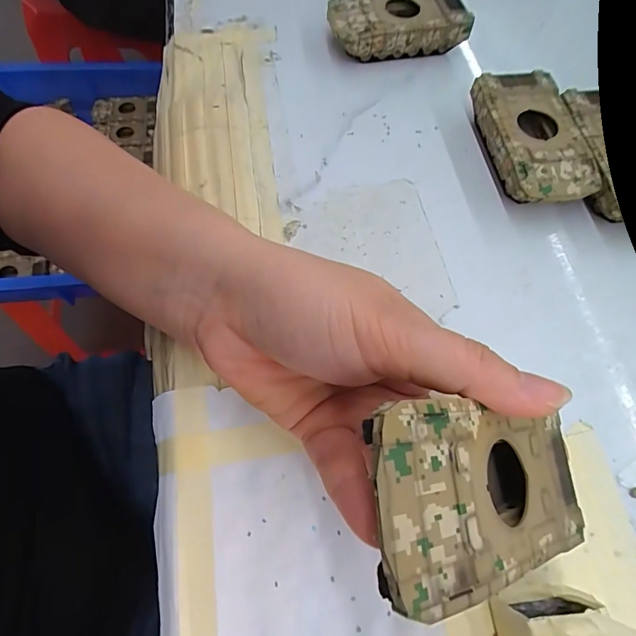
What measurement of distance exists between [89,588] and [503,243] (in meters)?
0.322

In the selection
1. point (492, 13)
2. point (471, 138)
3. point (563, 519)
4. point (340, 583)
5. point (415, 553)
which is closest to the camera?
point (415, 553)

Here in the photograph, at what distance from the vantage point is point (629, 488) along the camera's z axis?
0.631 ft

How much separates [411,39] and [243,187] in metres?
0.167

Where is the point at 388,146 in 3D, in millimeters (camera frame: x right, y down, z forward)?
(46, -113, 272)

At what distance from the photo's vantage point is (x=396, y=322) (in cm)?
13.1

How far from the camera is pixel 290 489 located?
18.5 cm

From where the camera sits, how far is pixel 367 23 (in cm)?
28.4

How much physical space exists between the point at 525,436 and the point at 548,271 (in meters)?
0.132

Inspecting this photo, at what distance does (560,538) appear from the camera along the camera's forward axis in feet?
0.453

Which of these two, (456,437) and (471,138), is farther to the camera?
(471,138)

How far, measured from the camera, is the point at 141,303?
0.181 metres

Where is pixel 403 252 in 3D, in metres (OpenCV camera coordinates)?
(0.049, -0.038, 0.239)

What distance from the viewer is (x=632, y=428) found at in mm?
204

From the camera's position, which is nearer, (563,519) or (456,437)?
(456,437)

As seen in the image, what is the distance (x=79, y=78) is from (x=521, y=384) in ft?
2.454

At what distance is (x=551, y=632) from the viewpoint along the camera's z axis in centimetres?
14.2

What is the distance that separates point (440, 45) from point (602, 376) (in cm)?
24.8

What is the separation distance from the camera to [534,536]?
12.9cm

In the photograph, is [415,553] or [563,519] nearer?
[415,553]

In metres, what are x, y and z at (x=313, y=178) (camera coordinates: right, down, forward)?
(-0.003, -0.087, 0.258)

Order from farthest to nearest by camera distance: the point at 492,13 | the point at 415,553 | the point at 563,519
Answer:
the point at 492,13
the point at 563,519
the point at 415,553

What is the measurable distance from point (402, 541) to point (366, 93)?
284 mm
